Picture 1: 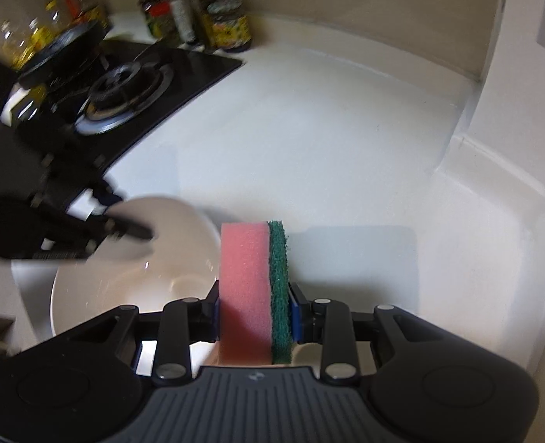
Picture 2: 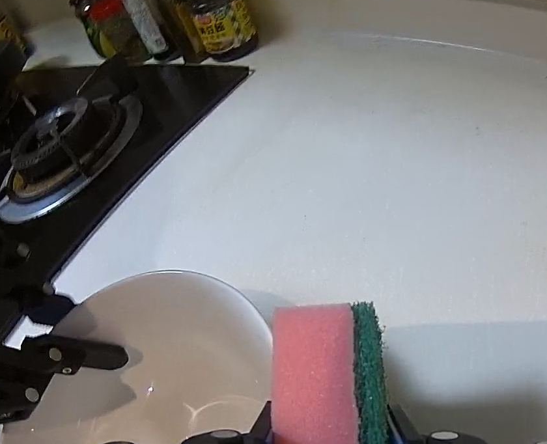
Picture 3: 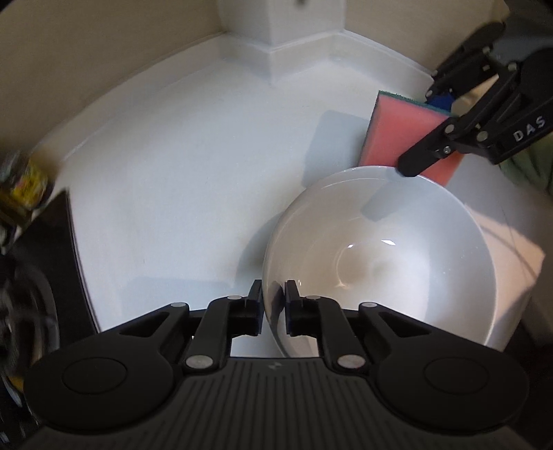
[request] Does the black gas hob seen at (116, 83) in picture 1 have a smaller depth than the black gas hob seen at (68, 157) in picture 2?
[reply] yes
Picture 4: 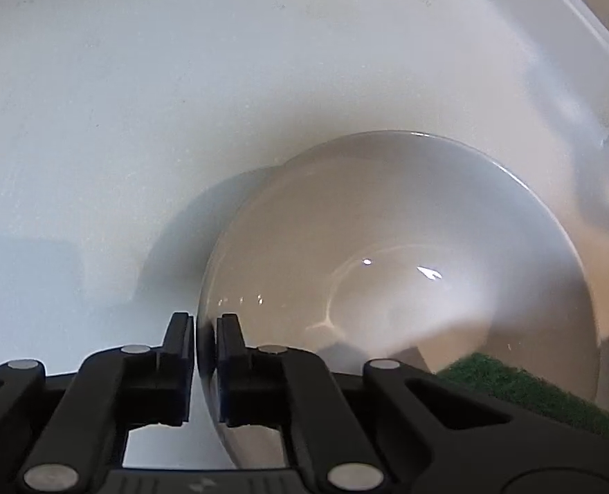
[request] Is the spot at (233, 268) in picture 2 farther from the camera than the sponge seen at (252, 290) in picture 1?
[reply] yes
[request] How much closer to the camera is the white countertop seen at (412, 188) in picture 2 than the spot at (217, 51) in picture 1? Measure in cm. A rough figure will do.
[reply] 16 cm
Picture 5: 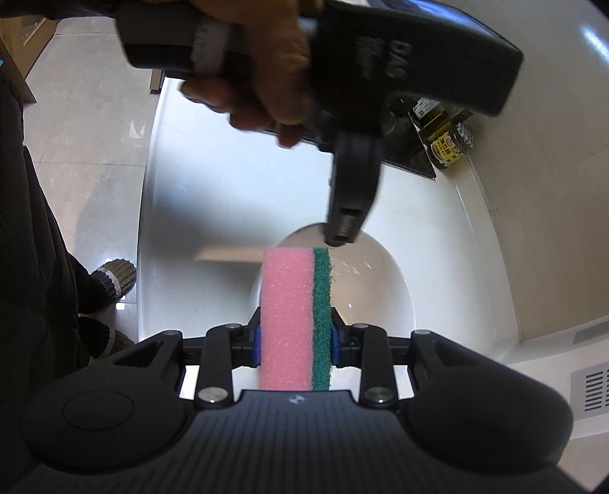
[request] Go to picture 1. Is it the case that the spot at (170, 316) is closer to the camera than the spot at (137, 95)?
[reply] yes
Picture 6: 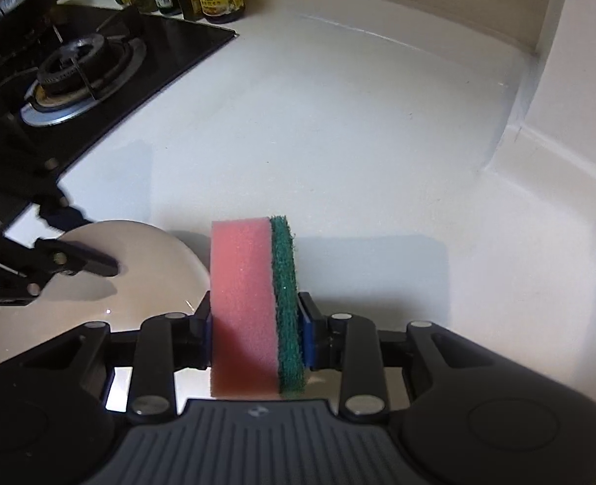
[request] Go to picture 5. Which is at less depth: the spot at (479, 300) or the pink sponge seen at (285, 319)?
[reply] the pink sponge seen at (285, 319)
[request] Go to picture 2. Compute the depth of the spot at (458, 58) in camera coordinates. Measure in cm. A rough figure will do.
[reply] 41 cm
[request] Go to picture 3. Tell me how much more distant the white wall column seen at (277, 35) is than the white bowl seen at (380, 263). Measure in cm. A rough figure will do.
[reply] 8 cm
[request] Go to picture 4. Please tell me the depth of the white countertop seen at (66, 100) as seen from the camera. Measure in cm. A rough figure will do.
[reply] 26 cm
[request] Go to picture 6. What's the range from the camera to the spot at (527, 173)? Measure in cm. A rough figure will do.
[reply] 27 cm
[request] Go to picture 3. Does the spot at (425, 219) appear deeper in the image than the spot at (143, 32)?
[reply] no
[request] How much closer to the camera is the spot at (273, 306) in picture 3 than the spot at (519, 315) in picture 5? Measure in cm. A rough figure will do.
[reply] 28 cm
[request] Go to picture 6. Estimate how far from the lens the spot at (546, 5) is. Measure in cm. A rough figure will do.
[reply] 25 cm
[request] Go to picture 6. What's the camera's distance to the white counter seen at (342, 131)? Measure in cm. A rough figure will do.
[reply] 32 cm
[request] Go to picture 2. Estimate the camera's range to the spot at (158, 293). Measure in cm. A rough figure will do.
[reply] 20 cm
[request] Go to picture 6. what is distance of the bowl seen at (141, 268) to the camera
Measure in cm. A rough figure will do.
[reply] 21 cm
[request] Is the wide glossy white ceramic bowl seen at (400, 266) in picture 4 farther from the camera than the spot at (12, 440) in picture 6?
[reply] yes
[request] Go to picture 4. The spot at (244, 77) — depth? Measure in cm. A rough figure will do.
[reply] 28 cm
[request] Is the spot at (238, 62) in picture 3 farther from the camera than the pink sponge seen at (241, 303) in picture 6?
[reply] yes
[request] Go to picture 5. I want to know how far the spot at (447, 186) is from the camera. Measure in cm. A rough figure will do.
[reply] 53 cm
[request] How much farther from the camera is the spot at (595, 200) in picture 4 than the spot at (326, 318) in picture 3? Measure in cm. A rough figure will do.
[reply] 22 cm
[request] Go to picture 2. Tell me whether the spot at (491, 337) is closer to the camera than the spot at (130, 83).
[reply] yes
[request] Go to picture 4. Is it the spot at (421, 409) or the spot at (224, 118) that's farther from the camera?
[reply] the spot at (224, 118)
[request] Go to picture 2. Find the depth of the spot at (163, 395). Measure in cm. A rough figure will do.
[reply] 22 cm
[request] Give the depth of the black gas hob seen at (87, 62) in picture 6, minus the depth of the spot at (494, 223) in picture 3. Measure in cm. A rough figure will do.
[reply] 15 cm
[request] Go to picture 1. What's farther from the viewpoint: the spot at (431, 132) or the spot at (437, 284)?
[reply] the spot at (431, 132)
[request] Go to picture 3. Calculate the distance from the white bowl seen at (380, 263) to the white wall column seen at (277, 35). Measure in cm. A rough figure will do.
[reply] 30 cm
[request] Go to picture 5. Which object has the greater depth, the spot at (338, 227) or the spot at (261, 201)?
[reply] the spot at (261, 201)
